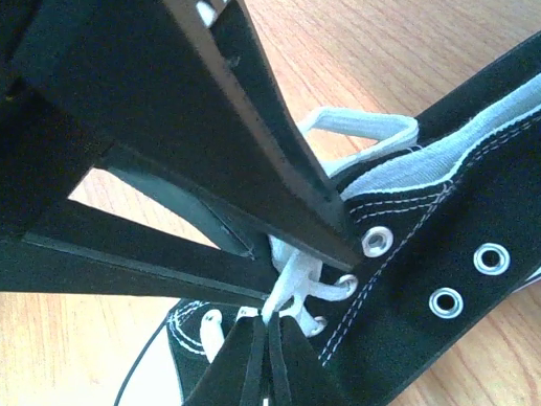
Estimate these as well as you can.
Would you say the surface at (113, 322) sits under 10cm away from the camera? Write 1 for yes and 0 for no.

0

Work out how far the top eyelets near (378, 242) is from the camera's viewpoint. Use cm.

I'd say 12.1cm.

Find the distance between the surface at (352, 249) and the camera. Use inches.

3.7in, roughly.

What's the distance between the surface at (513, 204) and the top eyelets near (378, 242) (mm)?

Roughly 39mm.

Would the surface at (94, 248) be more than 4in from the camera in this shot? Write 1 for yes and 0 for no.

0

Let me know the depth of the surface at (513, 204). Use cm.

I'd say 11.6cm.

